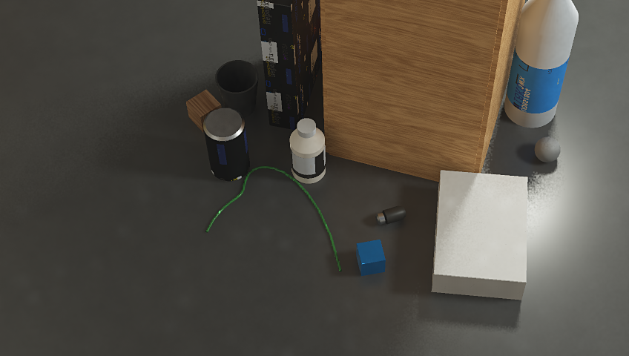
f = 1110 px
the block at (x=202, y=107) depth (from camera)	1.87m
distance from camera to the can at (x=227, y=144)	1.75m
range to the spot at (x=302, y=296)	1.72m
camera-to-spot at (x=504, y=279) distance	1.66m
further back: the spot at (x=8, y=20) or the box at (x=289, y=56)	The spot at (x=8, y=20)
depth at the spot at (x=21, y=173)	1.86m
